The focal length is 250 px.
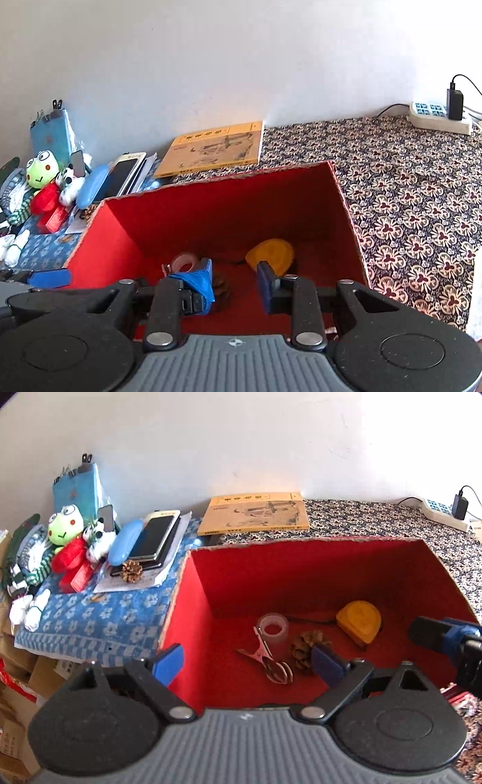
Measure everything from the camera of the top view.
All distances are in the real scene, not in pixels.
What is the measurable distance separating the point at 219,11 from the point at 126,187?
0.463 m

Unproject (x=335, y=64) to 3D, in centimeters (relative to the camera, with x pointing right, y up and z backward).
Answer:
(21.5, 29.7, -49.3)

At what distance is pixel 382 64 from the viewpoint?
465mm

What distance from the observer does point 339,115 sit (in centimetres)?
57.0

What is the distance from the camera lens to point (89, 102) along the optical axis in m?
0.627

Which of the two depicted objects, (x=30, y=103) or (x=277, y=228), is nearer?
(x=277, y=228)

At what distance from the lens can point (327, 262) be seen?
286 mm

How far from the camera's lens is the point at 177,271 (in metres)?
0.324

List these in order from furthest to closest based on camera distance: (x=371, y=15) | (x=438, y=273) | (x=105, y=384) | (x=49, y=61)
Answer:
(x=49, y=61)
(x=371, y=15)
(x=438, y=273)
(x=105, y=384)

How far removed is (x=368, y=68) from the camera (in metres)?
0.480

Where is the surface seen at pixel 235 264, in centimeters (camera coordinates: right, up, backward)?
(-0.7, -8.9, -32.0)

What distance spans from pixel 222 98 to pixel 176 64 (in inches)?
5.70

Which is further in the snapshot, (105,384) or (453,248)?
(453,248)

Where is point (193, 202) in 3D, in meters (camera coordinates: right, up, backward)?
(-0.055, -0.008, -0.295)

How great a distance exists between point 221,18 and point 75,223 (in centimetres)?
59.5

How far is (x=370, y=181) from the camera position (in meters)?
0.380

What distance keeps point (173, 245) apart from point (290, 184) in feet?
0.612

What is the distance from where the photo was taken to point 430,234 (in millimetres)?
269

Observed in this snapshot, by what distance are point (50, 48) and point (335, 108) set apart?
853 millimetres

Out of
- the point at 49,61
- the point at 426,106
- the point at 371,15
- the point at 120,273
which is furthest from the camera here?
the point at 49,61

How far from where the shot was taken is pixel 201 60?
53.4 cm

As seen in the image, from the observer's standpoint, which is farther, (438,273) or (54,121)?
(54,121)

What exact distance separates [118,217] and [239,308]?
0.649ft
